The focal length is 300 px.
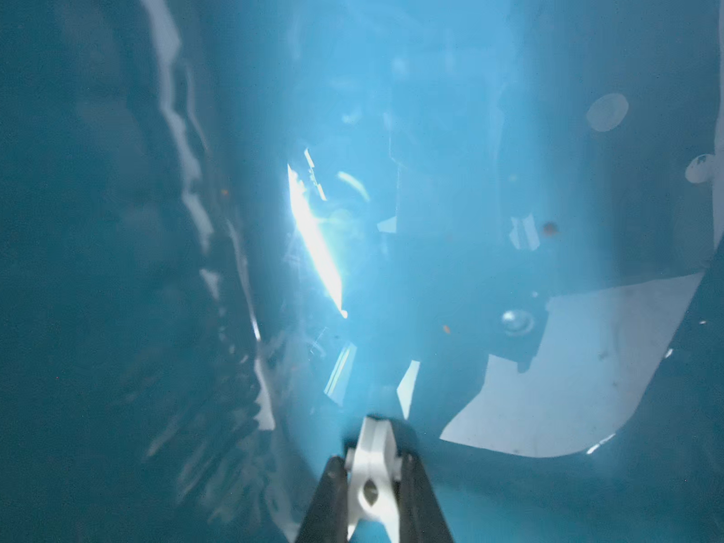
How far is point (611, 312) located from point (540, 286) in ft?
0.060

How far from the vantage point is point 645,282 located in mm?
67

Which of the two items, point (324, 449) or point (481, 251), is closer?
point (481, 251)

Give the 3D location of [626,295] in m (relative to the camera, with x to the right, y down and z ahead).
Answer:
(0.062, 0.005, 0.069)

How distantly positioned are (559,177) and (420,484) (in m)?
0.075

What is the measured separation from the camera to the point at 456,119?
0.204ft

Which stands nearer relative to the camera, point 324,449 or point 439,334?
point 439,334

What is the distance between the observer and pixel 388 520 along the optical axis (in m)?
0.085

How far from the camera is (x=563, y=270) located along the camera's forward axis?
70 millimetres

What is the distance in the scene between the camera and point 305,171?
0.069 meters

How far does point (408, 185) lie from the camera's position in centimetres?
6.8

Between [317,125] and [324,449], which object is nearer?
[317,125]

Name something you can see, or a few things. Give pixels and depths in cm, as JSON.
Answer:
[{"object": "pale clothespin", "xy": [371, 475], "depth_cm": 8.5}]

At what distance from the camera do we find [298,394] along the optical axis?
100 millimetres

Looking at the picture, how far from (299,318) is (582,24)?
0.088 metres

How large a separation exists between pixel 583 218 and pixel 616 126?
0.056 ft

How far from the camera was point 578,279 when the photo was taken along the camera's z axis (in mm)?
70

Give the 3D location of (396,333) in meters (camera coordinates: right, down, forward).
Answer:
(0.010, 0.017, 0.085)
